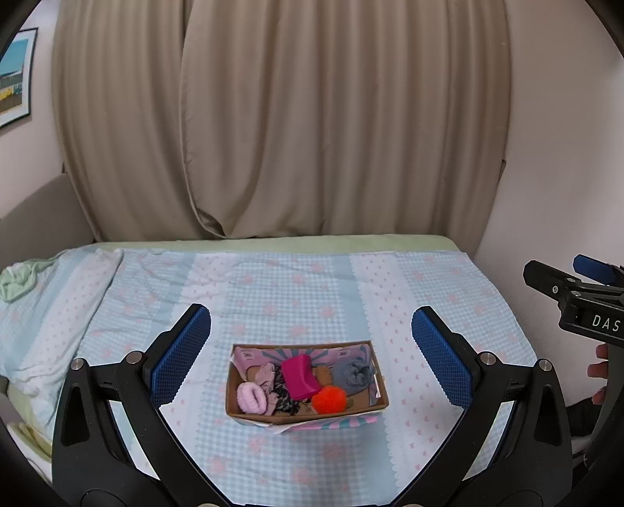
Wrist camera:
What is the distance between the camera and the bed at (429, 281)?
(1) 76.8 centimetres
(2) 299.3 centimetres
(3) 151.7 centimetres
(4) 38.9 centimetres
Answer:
(1)
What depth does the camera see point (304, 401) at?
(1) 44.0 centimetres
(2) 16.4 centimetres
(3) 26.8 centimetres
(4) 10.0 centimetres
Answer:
(1)
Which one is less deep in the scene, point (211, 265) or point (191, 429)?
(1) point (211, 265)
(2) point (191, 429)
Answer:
(2)
